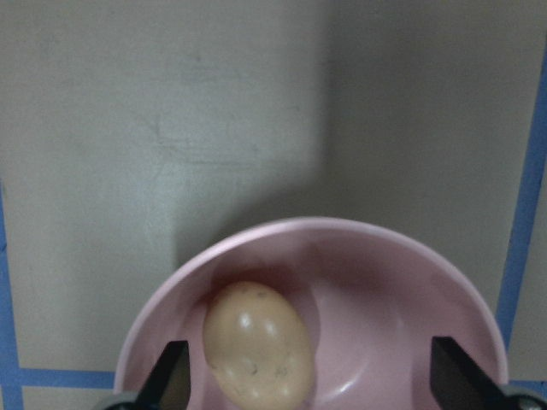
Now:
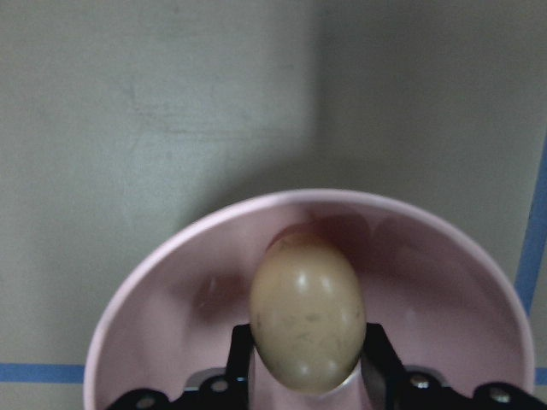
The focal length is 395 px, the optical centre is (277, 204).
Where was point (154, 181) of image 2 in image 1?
[174, 205]
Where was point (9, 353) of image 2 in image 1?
[37, 359]
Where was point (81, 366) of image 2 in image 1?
[104, 373]
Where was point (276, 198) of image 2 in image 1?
[283, 225]
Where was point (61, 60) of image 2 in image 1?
[96, 99]
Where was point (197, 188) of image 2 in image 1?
[212, 212]
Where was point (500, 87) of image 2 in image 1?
[481, 127]
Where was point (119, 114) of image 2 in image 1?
[145, 147]
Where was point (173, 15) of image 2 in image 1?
[196, 63]
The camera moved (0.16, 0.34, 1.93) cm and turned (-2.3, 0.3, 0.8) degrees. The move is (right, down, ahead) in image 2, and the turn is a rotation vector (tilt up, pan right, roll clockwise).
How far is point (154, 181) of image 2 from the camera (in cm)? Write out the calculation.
In image 1: (174, 205)
Lens distortion: small
Without the rotation = (174, 205) rotated by (2.3, -0.3, -0.8) degrees = (172, 191)
Shift in x = 172 − 154 = 18 px
Pixels from centre = 172 − 277 = -105 px
Depth = (focal length × move right − pixels from centre × move ahead) / shift = (395 × 0.16 − (-105) × 1.93) / 18 = (63.2 − (-202.65)) / 18 = 265.85 / 18 = 14.8 cm
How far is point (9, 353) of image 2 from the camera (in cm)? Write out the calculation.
In image 1: (37, 359)
Lens distortion: small
Without the rotation = (37, 359) rotated by (2.3, -0.3, -0.8) degrees = (40, 345)
Shift in x = 40 − 9 = 31 px
Pixels from centre = 40 − 277 = -237 px
Depth = (focal length × move right − pixels from centre × move ahead) / shift = (395 × 0.16 − (-237) × 1.93) / 31 = (63.2 − (-457.41)) / 31 = 520.61 / 31 = 16.8 cm
